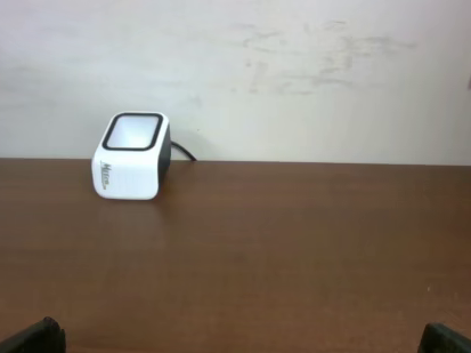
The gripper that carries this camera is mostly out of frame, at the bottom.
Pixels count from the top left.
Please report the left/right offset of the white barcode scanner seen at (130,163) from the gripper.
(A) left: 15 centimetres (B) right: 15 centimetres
(A)
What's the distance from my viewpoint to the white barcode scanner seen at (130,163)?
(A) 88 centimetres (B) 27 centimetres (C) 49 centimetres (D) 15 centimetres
(C)
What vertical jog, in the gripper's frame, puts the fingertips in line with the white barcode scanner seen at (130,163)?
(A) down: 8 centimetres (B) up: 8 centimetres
(A)
